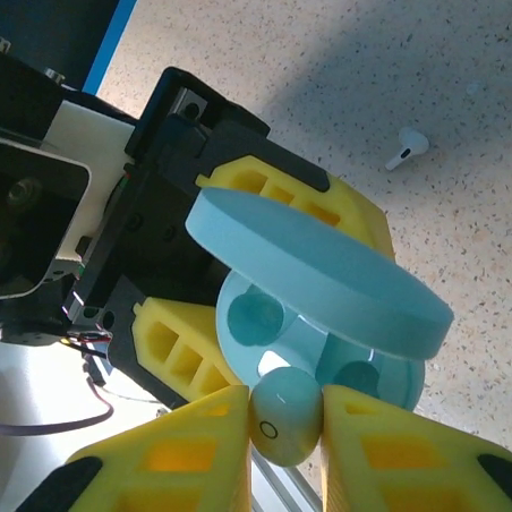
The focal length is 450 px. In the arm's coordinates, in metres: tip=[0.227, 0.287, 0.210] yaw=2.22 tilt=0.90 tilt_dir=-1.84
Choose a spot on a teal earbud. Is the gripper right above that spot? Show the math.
Teal earbud: pixel (284, 419)
Going straight down, the gripper lands at: (286, 409)
Gap right in the picture ≈ 0.006 m
Gap up in the picture ≈ 0.000 m
Picture right, in the arm's axes = (cos(yaw), sin(yaw)) = (cos(2.22), sin(2.22)) = (-0.605, 0.797)
Picture up, in the arm's axes = (-sin(yaw), cos(yaw)) = (-0.797, -0.605)
Move = gap right × picture right + gap up × picture up = 0.006 × (-0.605, 0.797) + 0.000 × (-0.797, -0.605) = (-0.004, 0.005) m
Goal = tip + move = (0.227, 0.287) + (-0.004, 0.005) = (0.223, 0.292) m
Length of the move = √((-0.004)² + 0.005²) = 0.006 m
Lined up (within 0.02 m)? 0.006 < 0.02, so yes
